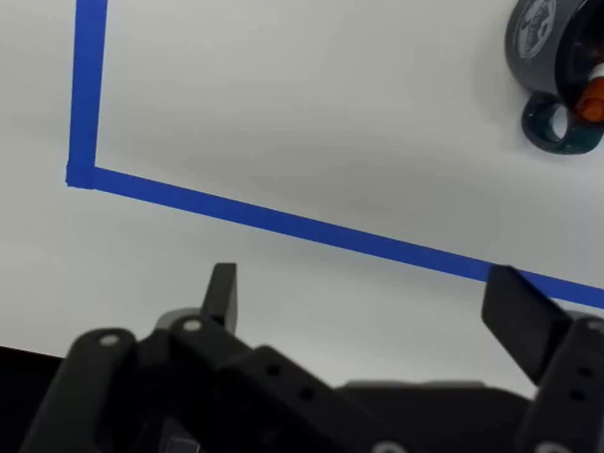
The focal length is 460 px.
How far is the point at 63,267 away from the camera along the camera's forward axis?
1.523 ft

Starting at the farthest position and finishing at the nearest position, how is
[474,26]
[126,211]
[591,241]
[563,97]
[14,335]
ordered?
[14,335] → [591,241] → [126,211] → [474,26] → [563,97]

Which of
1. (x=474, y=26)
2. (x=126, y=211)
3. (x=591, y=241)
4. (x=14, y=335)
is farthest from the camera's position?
(x=14, y=335)

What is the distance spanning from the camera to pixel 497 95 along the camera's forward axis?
1.293 ft

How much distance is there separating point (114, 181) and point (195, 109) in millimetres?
107

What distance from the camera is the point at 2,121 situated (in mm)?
392

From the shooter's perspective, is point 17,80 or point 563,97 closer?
point 563,97

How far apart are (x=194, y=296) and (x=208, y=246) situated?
62 mm

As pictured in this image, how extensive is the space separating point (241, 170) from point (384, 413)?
35.0cm

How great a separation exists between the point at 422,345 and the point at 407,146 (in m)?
0.231

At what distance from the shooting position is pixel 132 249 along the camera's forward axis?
45.7cm

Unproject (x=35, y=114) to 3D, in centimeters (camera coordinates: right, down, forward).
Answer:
(-23.3, -9.8, 39.0)

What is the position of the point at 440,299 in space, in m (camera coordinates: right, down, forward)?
(0.143, 0.077, 0.493)

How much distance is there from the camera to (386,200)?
0.438 metres

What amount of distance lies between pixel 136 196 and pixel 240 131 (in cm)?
12.0

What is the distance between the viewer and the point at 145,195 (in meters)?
0.429

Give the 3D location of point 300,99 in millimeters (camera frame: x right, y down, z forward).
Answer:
(-2, -108, 391)

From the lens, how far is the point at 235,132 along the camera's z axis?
15.86 inches

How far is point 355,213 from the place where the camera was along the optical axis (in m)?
0.443

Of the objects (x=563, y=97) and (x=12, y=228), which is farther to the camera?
(x=12, y=228)

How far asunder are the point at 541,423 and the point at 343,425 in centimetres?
3.2

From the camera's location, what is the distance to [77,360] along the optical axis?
0.098 m

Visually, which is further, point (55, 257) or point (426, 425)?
point (55, 257)
